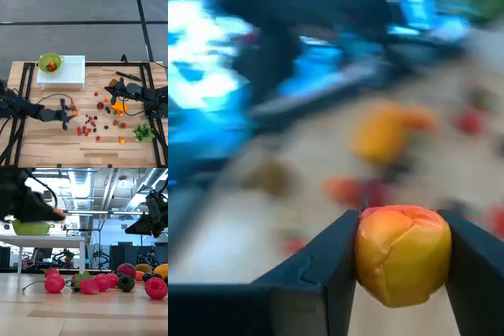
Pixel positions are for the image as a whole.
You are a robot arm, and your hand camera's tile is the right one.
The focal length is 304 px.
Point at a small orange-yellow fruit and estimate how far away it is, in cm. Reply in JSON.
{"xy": [402, 254], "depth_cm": 7.9}
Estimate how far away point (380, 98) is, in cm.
55.1
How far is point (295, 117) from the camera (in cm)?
65.0
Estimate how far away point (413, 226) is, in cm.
8.2
